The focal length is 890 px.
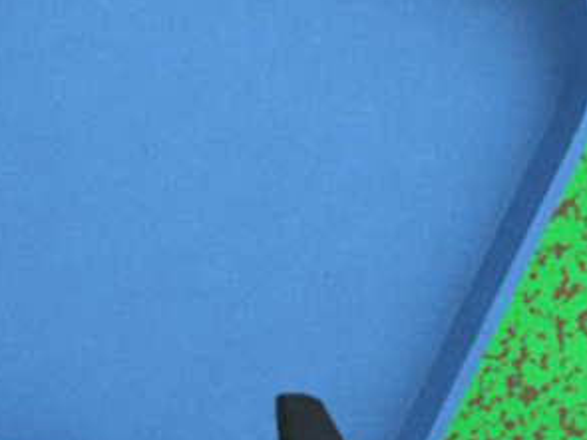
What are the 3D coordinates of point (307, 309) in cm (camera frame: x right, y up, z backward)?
(0.5, -3.8, -38.7)

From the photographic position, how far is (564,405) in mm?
444

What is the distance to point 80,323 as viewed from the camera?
0.36m

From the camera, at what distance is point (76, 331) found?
360 millimetres

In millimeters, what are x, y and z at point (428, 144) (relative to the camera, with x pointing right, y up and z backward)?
(56, 32, -381)

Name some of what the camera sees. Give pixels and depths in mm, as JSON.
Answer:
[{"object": "tray", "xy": [194, 144], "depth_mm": 351}]

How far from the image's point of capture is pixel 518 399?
0.44 meters

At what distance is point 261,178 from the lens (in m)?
0.36

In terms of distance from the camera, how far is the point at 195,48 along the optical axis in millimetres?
340

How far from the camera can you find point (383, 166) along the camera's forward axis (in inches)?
14.89

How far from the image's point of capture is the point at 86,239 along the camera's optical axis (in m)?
0.35

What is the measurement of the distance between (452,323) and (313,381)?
67mm
